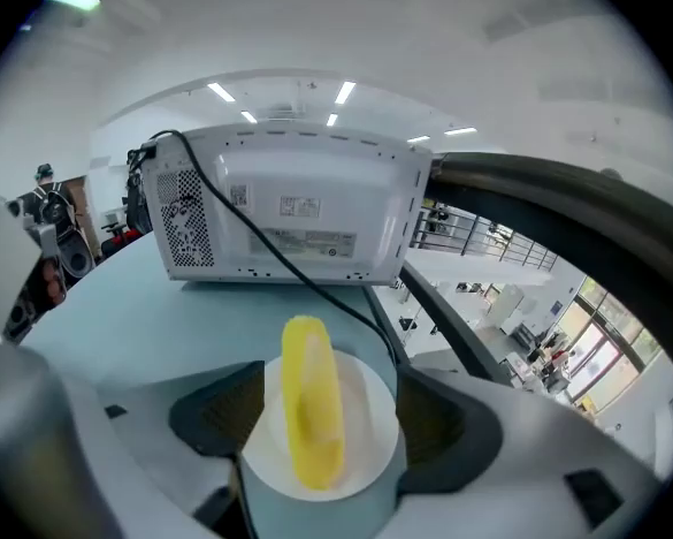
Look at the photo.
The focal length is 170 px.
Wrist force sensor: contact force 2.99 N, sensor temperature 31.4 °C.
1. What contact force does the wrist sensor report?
2.99 N
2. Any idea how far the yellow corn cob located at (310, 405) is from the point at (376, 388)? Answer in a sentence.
distance from the yellow corn cob located at (310, 405) to the point at (376, 388) is roughly 3.2 in
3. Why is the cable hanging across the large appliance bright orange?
The cable is black, not orange.
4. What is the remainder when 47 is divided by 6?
The remainder is 5.
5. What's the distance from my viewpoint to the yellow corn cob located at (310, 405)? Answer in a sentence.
Seen from the camera, the yellow corn cob located at (310, 405) lies at a depth of 4.6 in.
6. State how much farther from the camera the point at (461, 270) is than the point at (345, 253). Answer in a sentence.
The extra depth of the point at (461, 270) over the point at (345, 253) is 97.1 in.
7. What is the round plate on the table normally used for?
It is normally used for holding or serving food.
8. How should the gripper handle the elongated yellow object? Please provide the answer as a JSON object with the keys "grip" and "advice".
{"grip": "gentle", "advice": "Close the jaws evenly on both long sides and lift straight up."}
